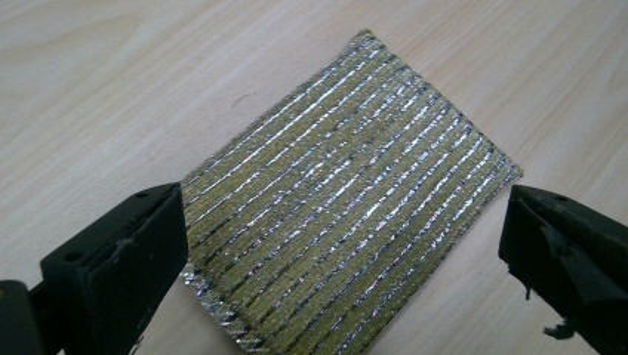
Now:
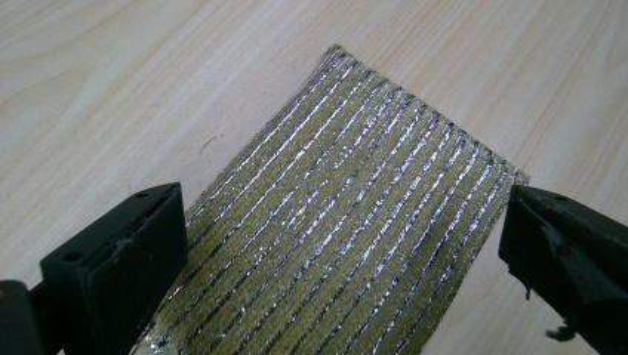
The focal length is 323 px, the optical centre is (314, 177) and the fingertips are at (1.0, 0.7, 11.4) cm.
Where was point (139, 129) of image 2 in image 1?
[181, 77]
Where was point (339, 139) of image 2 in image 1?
[360, 109]
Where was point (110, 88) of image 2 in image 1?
[159, 36]
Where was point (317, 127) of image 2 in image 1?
[342, 96]
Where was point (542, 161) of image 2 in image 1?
[539, 161]
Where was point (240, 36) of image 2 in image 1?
[282, 8]
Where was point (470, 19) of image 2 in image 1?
[491, 26]
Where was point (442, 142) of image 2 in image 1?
[450, 126]
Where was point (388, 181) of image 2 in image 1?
[399, 151]
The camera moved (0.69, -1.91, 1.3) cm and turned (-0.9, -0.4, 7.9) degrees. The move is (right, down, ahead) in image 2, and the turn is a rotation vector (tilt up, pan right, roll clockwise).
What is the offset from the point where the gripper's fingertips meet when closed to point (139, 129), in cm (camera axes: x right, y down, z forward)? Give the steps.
Same point in image 1: (181, 77)
Lens distortion: small
Corrected for the turn = (181, 77) rotated by (0.9, 0.4, -7.9) degrees = (170, 91)
Disparity in y = 91 - 129 = -38 px
Pixels from centre = 91 - 177 = -86 px
Depth = (focal length * move down - pixels from centre * move ahead) / disparity = (323 * (-1.91) - (-86) * 1.3) / (-38) = (-616.93 - (-111.8)) / (-38) = -505.13 / (-38) = 13.3 cm
Right of the camera = (x - centre x) * depth / focal length = (139 - 314) * 13.3 / 323 = -7.2 cm
Down from the camera = (y - centre y) * depth / focal length = (129 - 177) * 13.3 / 323 = -2.0 cm
Offset = (right, down, depth) - fingertips = (-7.2, -2.0, 13.3) - (1.0, 0.7, 11.4) = (-8.2, -2.7, 1.9) cm
Would the fingertips close on that exact spot? no
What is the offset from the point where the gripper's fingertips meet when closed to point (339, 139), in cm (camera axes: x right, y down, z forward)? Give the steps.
Same point in image 1: (360, 109)
Lens distortion: small
Corrected for the turn = (360, 109) rotated by (0.9, 0.4, -7.9) degrees = (352, 98)
Disparity in y = 98 - 139 = -41 px
Pixels from centre = 98 - 177 = -79 px
Depth = (focal length * move down - pixels from centre * move ahead) / disparity = (323 * (-1.91) - (-79) * 1.3) / (-41) = (-616.93 - (-102.7)) / (-41) = -514.23 / (-41) = 12.5 cm
Right of the camera = (x - centre x) * depth / focal length = (339 - 314) * 12.5 / 323 = 1.0 cm
Down from the camera = (y - centre y) * depth / focal length = (139 - 177) * 12.5 / 323 = -1.5 cm
Offset = (right, down, depth) - fingertips = (1.0, -1.5, 12.5) - (1.0, 0.7, 11.4) = (0.0, -2.2, 1.1) cm
Would the fingertips close on that exact spot? no
